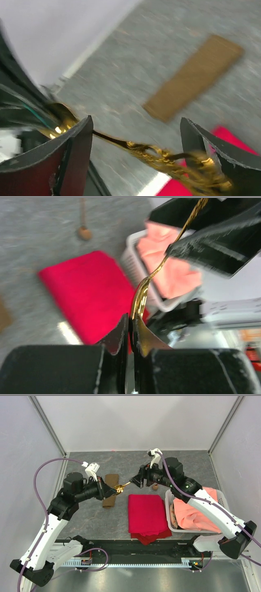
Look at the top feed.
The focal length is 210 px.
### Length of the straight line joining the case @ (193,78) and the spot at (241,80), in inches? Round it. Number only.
4

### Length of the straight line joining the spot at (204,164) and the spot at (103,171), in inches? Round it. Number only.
18

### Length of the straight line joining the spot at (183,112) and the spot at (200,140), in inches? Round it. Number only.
15

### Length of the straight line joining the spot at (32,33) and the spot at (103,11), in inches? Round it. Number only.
10

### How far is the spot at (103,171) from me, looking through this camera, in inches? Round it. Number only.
20

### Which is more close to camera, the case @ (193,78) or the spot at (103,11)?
case @ (193,78)

